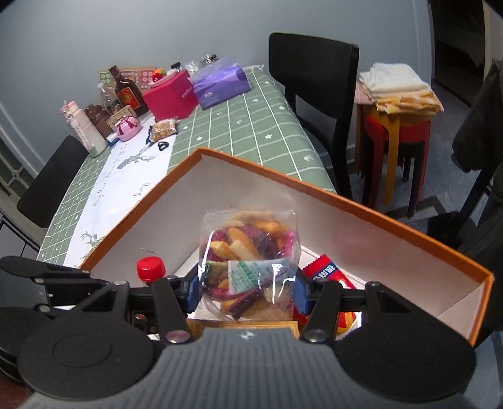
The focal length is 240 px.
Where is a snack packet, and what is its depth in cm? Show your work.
Location: (248, 250)
Endpoints: (199, 264), (297, 265)
Apparent size = √((297 - 199)² + (265 - 264)²) = 98 px
Physical size ≈ 5.4 cm
Distance = focal length × physical size / apparent size = 240 × 5.4 / 98 = 13.2 cm
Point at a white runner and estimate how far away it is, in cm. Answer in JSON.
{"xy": [135, 166], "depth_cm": 54.5}
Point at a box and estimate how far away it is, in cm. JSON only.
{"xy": [173, 98], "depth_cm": 57.8}
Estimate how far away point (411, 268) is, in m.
0.135
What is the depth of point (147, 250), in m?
0.255
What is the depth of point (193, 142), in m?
0.510
